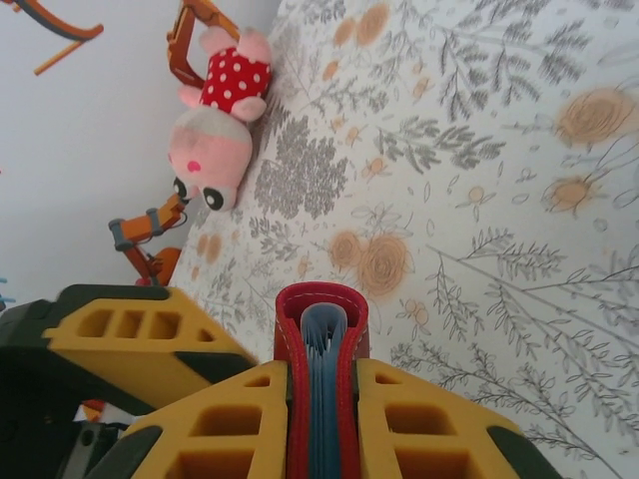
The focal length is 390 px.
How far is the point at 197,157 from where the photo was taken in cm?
42.3

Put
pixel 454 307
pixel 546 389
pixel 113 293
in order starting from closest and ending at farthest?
pixel 113 293
pixel 546 389
pixel 454 307

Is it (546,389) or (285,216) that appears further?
(285,216)

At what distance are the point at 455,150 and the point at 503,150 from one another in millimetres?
31

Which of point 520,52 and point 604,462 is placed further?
point 520,52

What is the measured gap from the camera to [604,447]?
15.3 cm

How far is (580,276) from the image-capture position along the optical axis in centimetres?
17.4

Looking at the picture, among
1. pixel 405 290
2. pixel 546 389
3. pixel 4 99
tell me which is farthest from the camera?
pixel 4 99

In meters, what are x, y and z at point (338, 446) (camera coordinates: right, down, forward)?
(0.003, 0.037, 0.070)

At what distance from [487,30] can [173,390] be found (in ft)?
0.87

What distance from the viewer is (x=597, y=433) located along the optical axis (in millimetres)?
156

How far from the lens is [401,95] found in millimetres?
292

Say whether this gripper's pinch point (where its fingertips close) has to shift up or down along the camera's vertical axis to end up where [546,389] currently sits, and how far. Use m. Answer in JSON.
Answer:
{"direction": "down", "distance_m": 0.033}

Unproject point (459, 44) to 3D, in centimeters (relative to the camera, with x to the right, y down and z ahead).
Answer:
(9.3, -13.0, 26.0)

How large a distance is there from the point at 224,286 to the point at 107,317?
312 mm

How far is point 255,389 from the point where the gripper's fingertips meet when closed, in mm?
23

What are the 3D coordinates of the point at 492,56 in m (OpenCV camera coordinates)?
(0.105, -0.111, 0.238)

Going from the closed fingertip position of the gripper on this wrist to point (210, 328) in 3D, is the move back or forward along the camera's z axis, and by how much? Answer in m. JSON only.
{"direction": "forward", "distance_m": 0.035}

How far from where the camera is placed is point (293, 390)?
78 mm

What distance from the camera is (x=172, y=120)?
1.914 ft

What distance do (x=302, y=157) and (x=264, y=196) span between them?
0.07 meters

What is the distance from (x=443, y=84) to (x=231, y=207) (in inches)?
11.02

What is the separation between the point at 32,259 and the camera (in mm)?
556

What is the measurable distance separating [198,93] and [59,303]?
403 millimetres

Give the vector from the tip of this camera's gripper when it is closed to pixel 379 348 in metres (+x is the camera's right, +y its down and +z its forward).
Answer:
(0.037, 0.036, 0.158)

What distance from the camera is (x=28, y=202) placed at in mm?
530

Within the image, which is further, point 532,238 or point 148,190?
point 148,190
